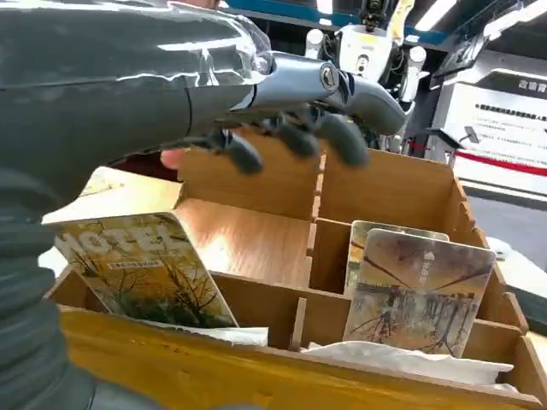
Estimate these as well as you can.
Report the point-to-point distance between the point at [329, 54] and the point at [425, 179]. Report lengths in centimeters. No need to be exact. Tell me briefly.
Best guess: 217 centimeters.
From the camera, how far is the point at [350, 313]? Report lengths in centimeters. No need to be exact. Tell me briefly.
I'd say 13 centimeters.
closer to camera: the point at [393, 360] or the point at [369, 22]? Tell me briefly.
Going with the point at [393, 360].
How distant is the point at [350, 313] from the point at [393, 360]? Report lengths in centimeters. No need to be exact. Tell me briefly.
approx 2 centimeters
Would the point at [425, 179] be more than 60 centimeters from the camera in this shot? Reply YES or NO.
NO
Is the point at [329, 54] less than 400 centimeters away from where the picture was taken? Reply YES or NO.
YES
